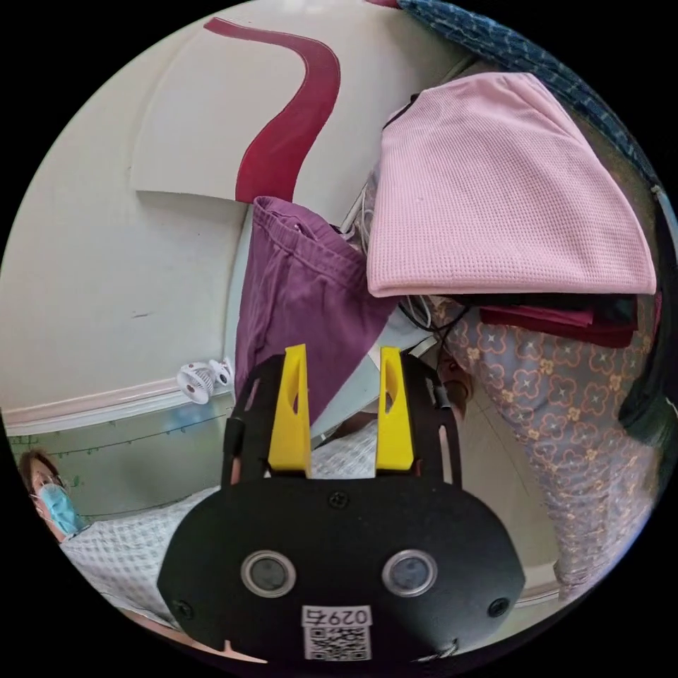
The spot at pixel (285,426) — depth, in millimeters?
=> I'd estimate 70 millimeters.
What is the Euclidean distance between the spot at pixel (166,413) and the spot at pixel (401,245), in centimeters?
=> Roughly 138.8 centimeters.
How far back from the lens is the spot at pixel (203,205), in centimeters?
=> It's roughly 40.6 centimeters from the lens.
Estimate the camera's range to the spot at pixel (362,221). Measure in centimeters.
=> It's 49.6 centimeters away.
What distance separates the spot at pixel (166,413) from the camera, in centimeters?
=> 87.0 centimeters.
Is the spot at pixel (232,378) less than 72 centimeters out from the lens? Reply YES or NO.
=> NO
